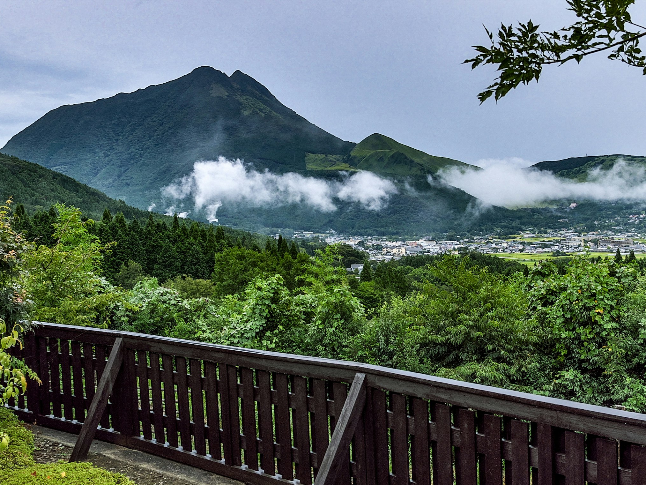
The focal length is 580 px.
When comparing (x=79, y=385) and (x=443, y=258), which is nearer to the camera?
(x=79, y=385)

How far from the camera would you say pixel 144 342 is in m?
4.74

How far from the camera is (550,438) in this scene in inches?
98.5

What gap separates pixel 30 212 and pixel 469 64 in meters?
60.6

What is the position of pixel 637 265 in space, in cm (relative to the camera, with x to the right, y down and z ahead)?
(419, 30, 733)

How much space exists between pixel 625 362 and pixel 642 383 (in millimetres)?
308

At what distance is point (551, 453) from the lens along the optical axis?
2.50 metres

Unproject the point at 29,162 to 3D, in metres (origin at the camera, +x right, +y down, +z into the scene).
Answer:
(-34.90, -9.64, 73.71)

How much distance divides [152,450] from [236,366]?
50.6 inches

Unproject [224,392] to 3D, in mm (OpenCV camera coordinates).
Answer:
(-664, 1049, 4139)

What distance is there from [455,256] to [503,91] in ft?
18.2

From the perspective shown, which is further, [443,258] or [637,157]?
[637,157]

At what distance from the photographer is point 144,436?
15.8 feet

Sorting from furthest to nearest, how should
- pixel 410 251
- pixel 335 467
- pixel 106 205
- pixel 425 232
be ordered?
pixel 106 205 → pixel 425 232 → pixel 410 251 → pixel 335 467

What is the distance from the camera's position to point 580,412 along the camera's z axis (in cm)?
237

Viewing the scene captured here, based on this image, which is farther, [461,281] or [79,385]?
[461,281]

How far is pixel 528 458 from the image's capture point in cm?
260

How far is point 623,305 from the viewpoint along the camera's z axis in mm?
6613

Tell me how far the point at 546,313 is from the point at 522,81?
17.5ft

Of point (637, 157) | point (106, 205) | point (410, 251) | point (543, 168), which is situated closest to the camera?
point (637, 157)

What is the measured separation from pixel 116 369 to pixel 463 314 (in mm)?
3988

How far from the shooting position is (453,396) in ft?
9.37

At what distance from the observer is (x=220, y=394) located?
4.19 m
